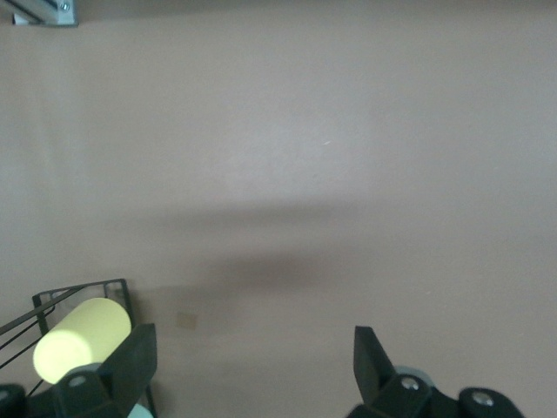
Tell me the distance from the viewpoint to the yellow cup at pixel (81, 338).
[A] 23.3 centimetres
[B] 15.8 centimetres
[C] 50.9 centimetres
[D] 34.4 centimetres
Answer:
[D]
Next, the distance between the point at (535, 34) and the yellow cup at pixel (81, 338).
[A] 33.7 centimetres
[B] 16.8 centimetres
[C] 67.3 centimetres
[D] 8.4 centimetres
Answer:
[C]
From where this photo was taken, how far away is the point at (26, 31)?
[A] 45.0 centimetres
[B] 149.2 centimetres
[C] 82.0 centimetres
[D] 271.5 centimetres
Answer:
[A]
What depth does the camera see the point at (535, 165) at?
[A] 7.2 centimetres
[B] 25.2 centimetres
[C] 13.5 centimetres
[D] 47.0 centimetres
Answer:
[D]
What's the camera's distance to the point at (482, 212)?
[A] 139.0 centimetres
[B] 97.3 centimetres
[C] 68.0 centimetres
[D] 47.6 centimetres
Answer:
[D]
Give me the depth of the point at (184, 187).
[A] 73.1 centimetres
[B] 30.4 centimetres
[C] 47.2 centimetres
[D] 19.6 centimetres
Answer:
[C]
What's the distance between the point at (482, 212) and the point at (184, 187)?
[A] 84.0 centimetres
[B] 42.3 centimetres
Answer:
[B]
